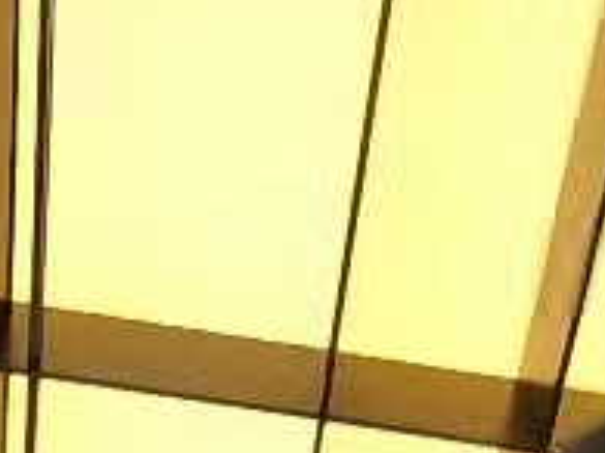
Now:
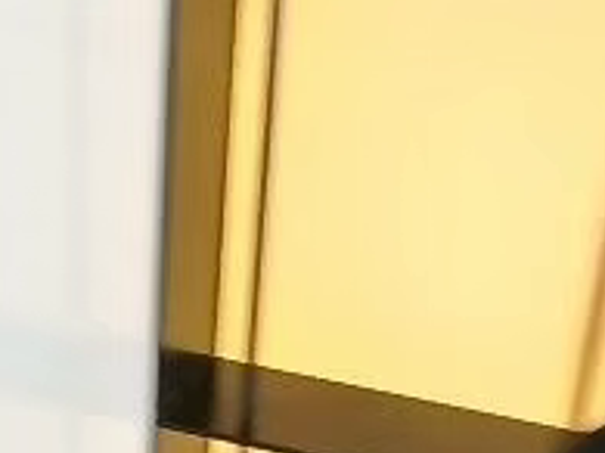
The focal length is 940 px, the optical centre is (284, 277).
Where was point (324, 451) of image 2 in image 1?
[115, 378]
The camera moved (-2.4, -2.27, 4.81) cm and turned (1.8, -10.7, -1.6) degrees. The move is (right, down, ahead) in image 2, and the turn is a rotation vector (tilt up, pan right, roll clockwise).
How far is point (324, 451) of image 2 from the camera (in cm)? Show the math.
Same point in image 1: (115, 378)
Lens distortion: small
With the camera's turn undone = (115, 378) rotated by (-1.8, 10.7, 1.6) degrees = (289, 404)
Disparity in y = 404 - 451 = -47 px
Pixels from centre = 404 - 277 = 127 px
Depth = (focal length * move down - pixels from centre * move ahead) / disparity = (940 * (-2.27) - 127 * 4.81) / (-47) = (-2133.8 - 610.87) / (-47) = -2744.67 / (-47) = 58.4 cm
